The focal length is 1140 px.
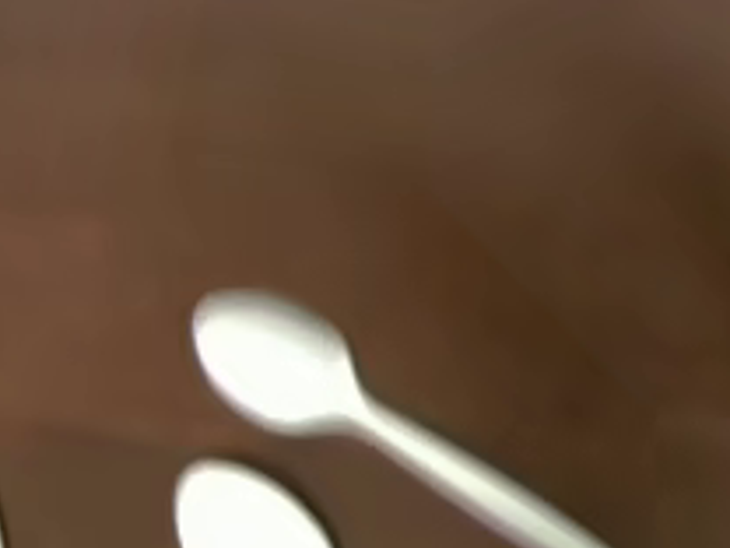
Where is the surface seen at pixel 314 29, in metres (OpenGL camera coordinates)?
(-0.016, 0.091, -0.457)

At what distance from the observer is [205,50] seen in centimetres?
46.2

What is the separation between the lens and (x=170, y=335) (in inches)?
16.27

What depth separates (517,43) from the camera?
0.439m

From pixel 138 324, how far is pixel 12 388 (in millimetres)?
44

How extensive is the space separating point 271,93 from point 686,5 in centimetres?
15.9

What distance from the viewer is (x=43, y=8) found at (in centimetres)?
48.4

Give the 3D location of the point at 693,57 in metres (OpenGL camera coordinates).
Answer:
(0.122, 0.082, -0.422)

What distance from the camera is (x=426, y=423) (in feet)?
1.249

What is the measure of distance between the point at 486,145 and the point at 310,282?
0.262ft

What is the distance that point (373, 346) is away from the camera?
0.396 meters

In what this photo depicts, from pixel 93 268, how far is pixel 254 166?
0.065 meters

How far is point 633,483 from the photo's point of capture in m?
0.358

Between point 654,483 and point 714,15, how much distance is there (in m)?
0.186

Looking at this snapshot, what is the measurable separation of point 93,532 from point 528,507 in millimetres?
138

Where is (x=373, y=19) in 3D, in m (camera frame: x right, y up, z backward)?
(0.006, 0.096, -0.455)

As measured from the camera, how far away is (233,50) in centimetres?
46.0

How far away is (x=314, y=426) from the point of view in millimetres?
388
